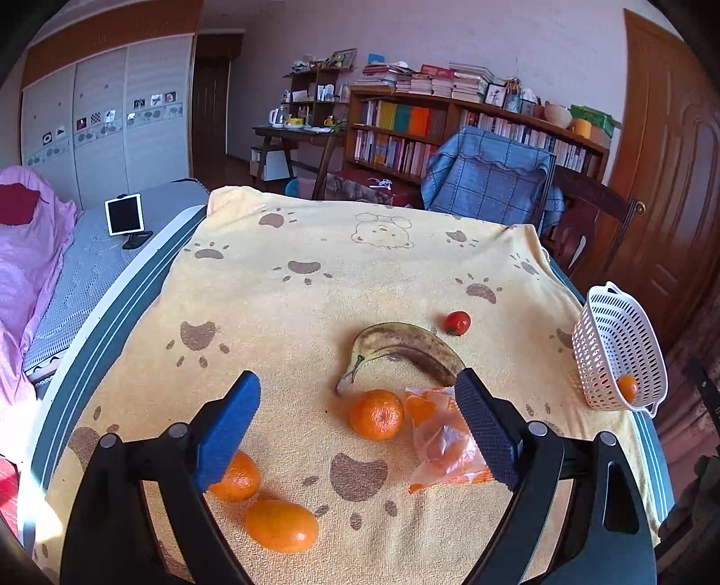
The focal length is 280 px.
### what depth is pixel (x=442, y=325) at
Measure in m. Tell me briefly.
The depth of pixel (x=442, y=325) is 0.305 meters.

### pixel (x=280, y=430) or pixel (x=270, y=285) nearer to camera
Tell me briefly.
The nearer to the camera, of pixel (x=280, y=430) and pixel (x=270, y=285), is pixel (x=280, y=430).

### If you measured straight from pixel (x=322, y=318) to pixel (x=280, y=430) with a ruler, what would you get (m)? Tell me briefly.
A straight line from pixel (x=322, y=318) to pixel (x=280, y=430) would be 0.126 meters long.

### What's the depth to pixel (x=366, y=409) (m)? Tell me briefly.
From where the picture was taken, pixel (x=366, y=409) is about 0.185 meters away.

